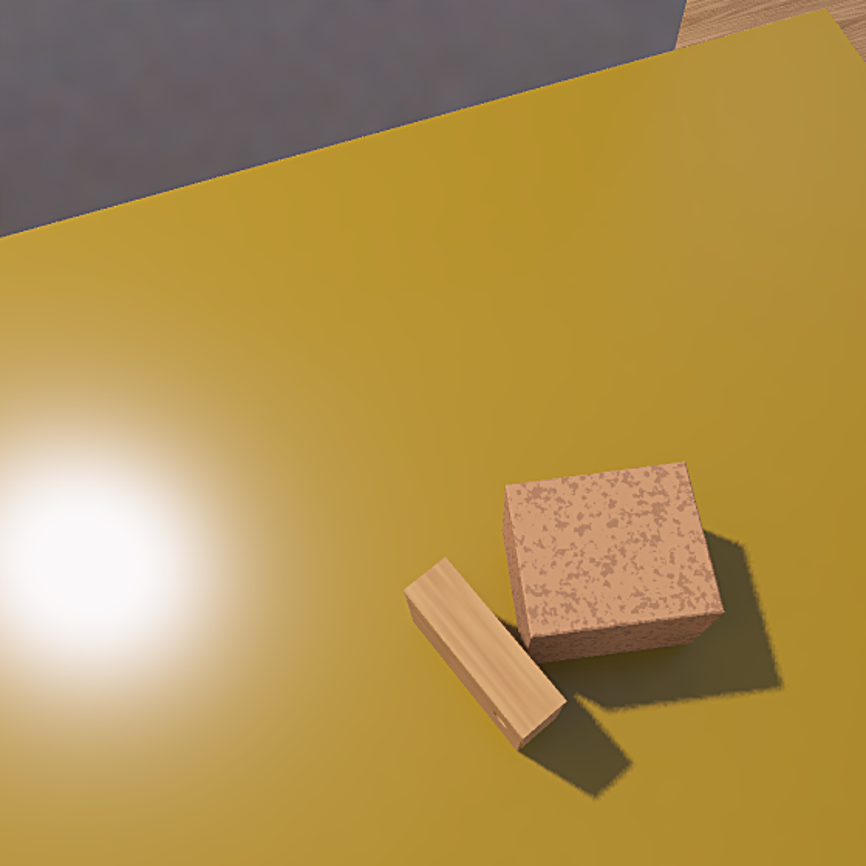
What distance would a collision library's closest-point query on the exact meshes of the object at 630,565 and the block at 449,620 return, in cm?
About 0.4 cm
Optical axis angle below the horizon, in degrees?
About 66 degrees
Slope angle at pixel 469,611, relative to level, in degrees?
About 0 degrees
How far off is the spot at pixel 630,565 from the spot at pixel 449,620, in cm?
About 7.9 cm
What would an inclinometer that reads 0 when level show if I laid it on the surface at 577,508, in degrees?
About 0 degrees
